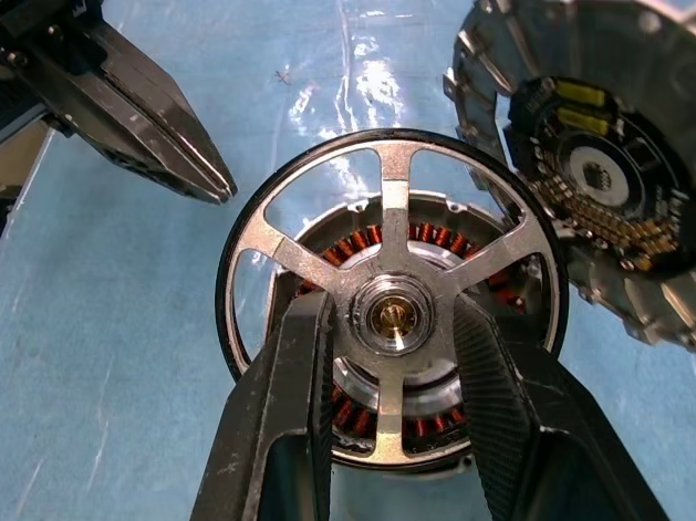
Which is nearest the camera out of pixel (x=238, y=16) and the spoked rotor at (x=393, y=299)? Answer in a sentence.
The spoked rotor at (x=393, y=299) is the nearer one.
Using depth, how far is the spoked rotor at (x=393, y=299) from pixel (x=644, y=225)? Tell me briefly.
Roughly 5.8 cm in a straight line.
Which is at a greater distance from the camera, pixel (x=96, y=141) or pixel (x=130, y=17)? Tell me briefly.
Looks like pixel (x=130, y=17).
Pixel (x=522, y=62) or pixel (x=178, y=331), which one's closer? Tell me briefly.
Pixel (x=522, y=62), by the look of it.
